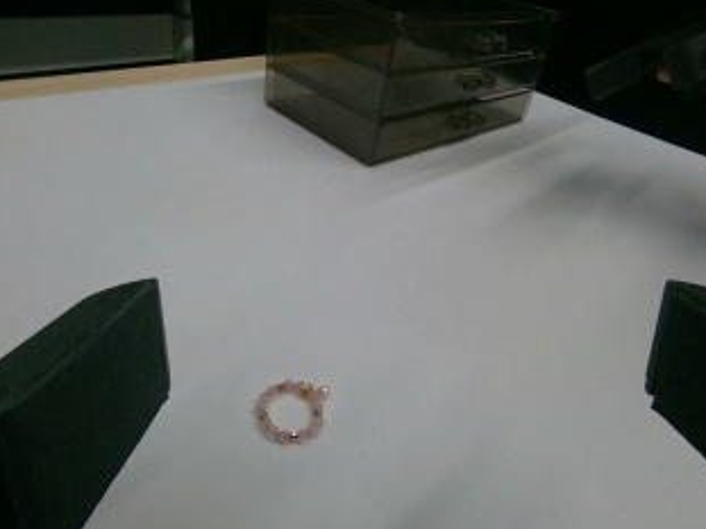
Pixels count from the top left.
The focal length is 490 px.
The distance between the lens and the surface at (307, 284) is 26 cm.
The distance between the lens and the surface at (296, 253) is 28 cm.
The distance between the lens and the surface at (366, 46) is 33 cm.
